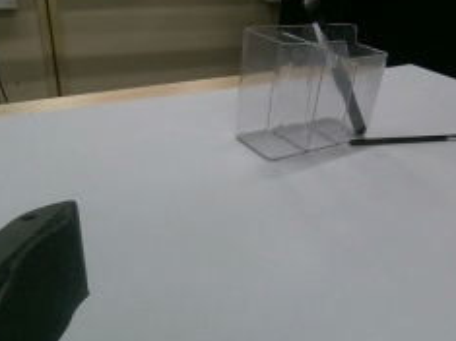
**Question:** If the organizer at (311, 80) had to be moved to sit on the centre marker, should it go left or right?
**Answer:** left

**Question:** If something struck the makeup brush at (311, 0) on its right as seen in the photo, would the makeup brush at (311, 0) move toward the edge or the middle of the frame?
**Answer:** the middle

